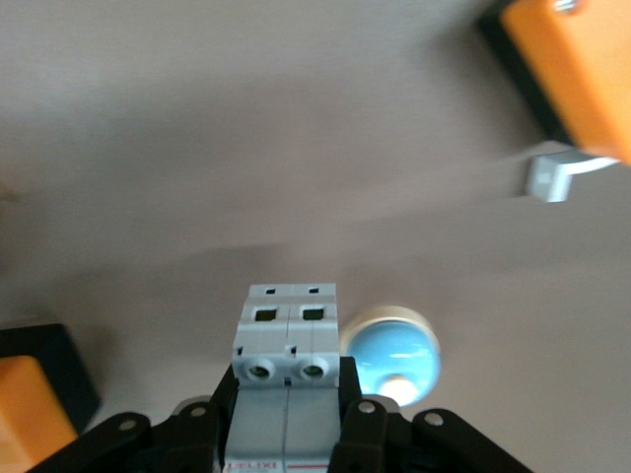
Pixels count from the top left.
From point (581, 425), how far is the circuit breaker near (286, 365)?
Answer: 29.6 cm
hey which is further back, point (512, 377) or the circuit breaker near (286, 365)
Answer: Point (512, 377)
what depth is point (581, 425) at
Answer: 29.9 cm
